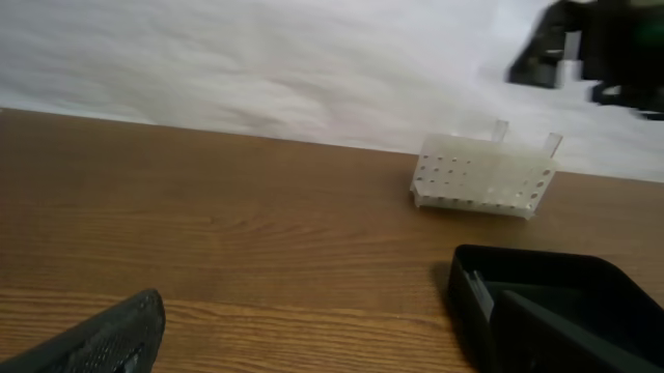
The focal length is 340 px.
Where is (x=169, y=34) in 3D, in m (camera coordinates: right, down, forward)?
(-0.251, -0.246, 0.535)

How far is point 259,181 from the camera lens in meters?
0.486

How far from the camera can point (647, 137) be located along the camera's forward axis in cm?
64.1

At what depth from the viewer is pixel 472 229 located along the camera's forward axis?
456 mm

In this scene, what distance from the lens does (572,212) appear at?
1.747 ft

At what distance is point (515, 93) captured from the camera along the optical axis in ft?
1.947

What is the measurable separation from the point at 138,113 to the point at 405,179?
487 mm

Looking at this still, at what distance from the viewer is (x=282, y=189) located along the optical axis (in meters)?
0.477

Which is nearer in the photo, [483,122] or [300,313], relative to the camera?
[300,313]

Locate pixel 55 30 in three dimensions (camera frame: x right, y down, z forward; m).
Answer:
(-0.431, -0.251, 0.530)

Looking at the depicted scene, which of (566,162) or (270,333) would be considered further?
(566,162)

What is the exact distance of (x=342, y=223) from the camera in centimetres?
42.7

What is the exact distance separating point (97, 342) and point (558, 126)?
0.755 meters

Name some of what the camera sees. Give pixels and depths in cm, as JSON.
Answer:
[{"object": "rack", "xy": [482, 177], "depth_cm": 46.4}, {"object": "table", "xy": [208, 228], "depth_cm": 38.4}, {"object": "tray", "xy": [519, 257], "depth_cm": 34.9}]

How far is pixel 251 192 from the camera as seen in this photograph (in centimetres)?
46.1

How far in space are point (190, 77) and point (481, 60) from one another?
496mm

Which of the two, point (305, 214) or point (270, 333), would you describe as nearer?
point (270, 333)

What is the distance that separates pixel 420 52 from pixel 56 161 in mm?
571
